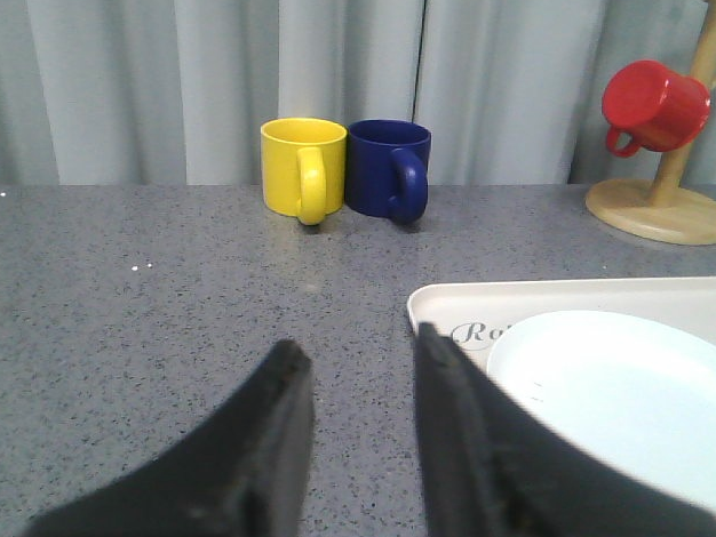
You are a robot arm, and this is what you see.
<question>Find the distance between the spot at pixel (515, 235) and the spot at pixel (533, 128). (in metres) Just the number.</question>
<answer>0.164</answer>
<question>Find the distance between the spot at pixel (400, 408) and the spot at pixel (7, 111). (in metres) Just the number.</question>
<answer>0.560</answer>
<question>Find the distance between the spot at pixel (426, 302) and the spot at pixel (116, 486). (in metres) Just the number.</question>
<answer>0.387</answer>
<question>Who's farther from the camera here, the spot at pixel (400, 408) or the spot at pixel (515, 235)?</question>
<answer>spot at pixel (515, 235)</answer>
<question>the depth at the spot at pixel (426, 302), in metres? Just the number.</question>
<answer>0.446</answer>
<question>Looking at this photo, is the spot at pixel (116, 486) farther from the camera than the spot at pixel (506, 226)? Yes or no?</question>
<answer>No.</answer>
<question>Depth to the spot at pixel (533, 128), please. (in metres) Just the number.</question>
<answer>0.651</answer>
